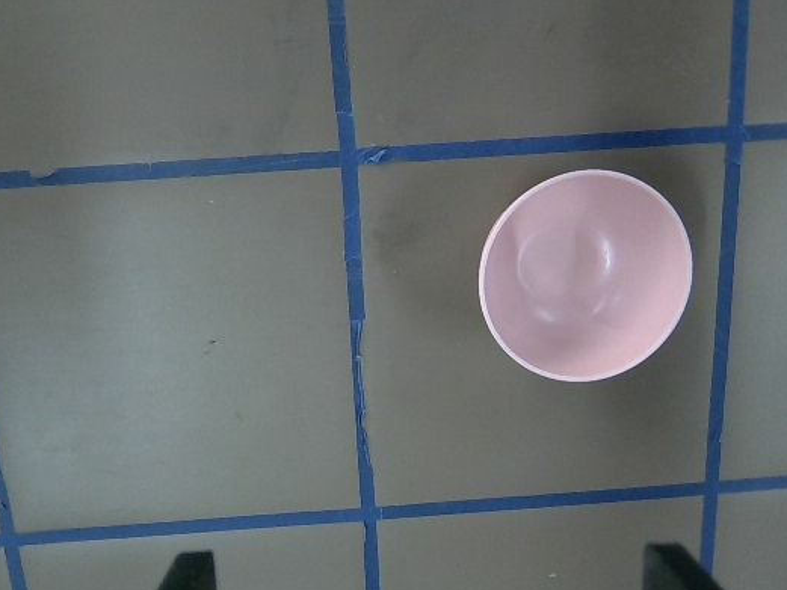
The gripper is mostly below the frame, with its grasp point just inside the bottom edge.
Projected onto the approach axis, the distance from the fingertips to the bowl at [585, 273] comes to 282 millimetres.
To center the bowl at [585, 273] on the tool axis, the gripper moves 117 millimetres to the right and 52 millimetres up.
